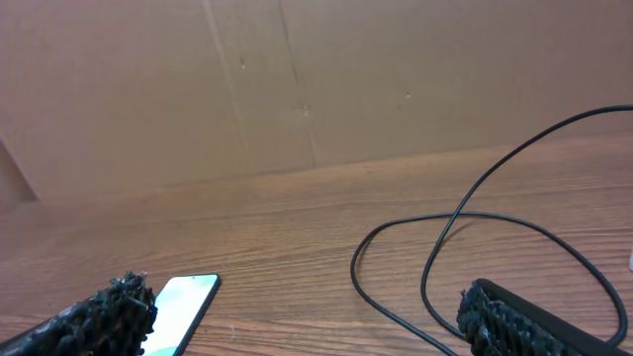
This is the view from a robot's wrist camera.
Prompt: What distance separates the phone at x=185, y=297 from the camera?
Response: 37.9 centimetres

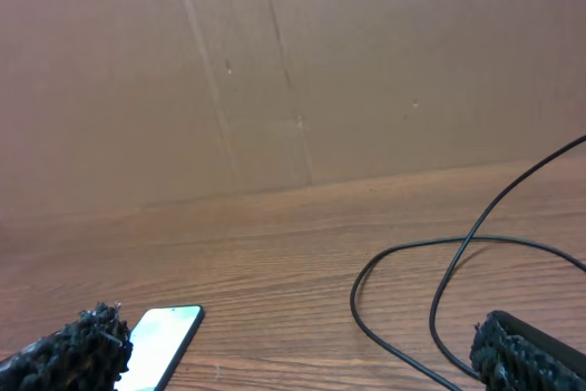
Prompt: What distance separates the phone at x=164, y=331 from the camera?
Response: 37.9 centimetres

